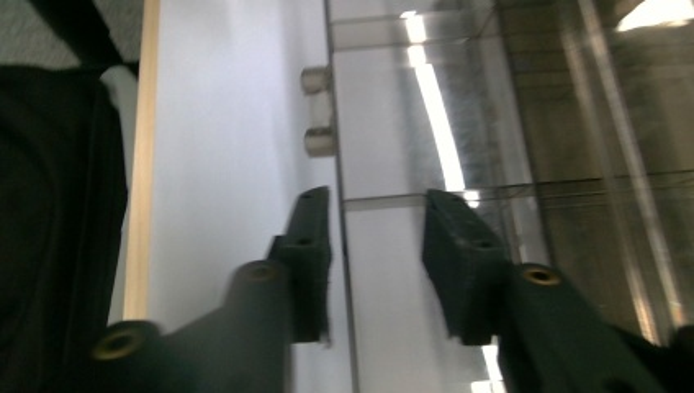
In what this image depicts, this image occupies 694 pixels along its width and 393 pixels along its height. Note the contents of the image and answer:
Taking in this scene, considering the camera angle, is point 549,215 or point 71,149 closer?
point 549,215

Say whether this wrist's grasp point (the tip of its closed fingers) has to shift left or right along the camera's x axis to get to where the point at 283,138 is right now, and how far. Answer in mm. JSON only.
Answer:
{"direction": "left", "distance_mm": 47}

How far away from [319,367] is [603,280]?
0.16 m

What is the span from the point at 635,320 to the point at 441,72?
17.5cm

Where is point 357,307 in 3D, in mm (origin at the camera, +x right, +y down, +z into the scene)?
(6, 61, 195)

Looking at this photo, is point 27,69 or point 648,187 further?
point 27,69

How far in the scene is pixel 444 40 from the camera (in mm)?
225

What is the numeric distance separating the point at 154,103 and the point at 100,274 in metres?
0.15

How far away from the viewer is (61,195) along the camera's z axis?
28.2 centimetres

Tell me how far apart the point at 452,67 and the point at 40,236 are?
320mm

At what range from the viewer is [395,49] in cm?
23.0

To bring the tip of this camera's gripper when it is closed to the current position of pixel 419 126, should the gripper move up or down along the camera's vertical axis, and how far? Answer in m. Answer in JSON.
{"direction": "up", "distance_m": 0.049}

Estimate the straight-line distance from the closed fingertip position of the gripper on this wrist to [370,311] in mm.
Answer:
100

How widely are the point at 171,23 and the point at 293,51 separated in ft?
0.28

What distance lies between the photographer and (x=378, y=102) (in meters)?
0.22

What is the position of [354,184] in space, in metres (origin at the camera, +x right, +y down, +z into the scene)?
(0.005, -0.007, 0.211)

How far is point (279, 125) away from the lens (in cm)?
22.0

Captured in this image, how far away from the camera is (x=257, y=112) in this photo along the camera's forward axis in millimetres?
222

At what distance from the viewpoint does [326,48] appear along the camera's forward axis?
23.3 centimetres

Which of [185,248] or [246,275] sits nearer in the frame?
[246,275]

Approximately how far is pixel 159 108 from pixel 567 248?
10.07 inches

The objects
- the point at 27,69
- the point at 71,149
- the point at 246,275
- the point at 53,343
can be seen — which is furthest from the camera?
the point at 27,69

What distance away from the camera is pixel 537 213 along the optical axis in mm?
202

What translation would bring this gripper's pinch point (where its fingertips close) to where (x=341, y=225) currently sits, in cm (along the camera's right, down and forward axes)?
(-1.2, 1.0, 9.2)

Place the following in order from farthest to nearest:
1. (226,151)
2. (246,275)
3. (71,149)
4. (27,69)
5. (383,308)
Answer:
(27,69), (71,149), (226,151), (383,308), (246,275)

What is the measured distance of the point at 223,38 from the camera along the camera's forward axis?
0.771 feet

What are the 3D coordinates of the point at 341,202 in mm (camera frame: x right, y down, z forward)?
(-3, 4, 208)
